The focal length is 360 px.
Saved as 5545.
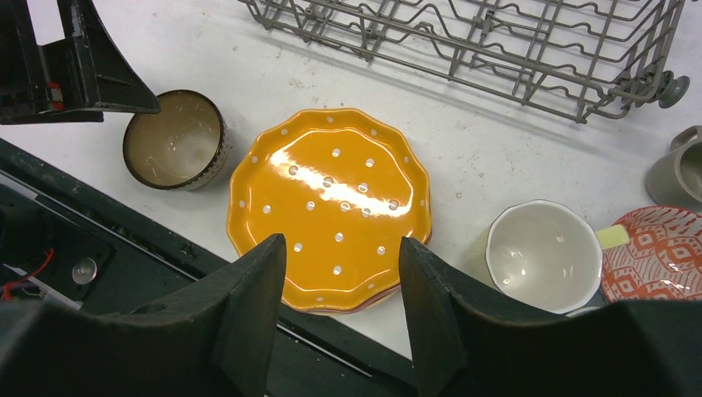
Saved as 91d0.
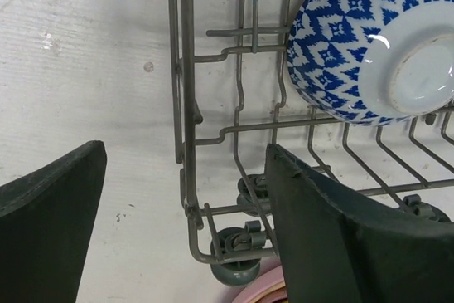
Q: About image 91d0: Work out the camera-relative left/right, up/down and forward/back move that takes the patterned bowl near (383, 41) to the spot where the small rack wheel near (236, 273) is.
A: 2.9 in left, 4.9 in down, 0.4 in forward
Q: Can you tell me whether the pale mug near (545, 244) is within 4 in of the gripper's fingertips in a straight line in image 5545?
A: No
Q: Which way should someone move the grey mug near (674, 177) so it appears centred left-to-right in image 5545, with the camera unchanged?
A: Left
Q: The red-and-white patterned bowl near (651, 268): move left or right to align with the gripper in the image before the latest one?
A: Left
